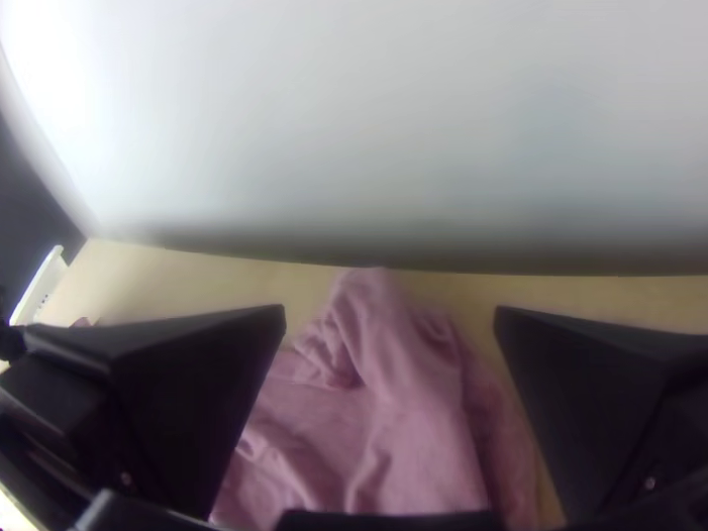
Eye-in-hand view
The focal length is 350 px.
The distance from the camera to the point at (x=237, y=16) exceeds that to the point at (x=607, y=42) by 3.5 inches.
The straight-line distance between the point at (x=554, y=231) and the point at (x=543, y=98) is 5.9 inches.
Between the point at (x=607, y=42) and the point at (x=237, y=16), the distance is 12.4 inches.
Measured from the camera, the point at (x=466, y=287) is 9.3 inches away.
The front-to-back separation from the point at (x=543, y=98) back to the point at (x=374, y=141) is 3.8 inches.
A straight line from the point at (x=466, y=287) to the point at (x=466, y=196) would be 4.9 inches long.
